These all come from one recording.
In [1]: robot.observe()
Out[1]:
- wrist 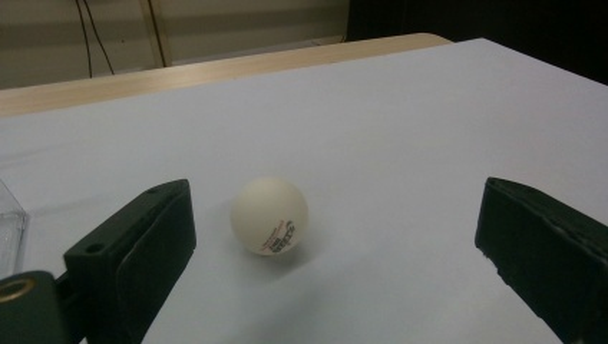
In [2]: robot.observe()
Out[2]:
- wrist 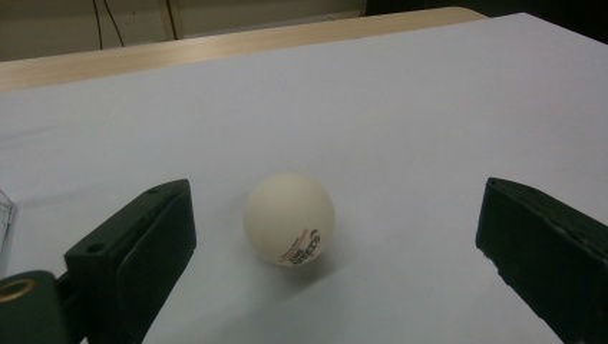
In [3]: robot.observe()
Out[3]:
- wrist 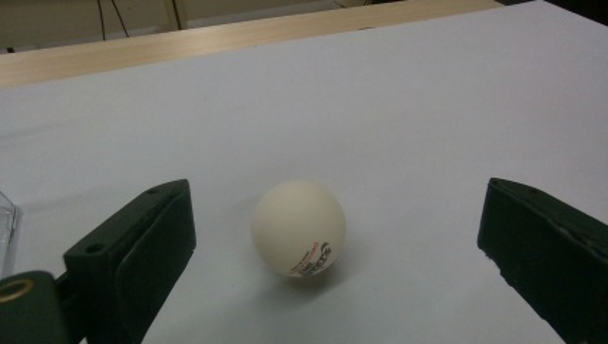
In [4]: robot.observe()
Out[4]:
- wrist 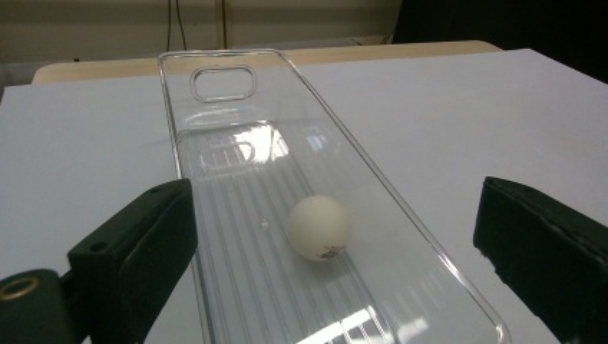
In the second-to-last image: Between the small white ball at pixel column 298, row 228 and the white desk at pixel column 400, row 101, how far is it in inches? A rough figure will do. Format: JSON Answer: {"answer_in": 6}
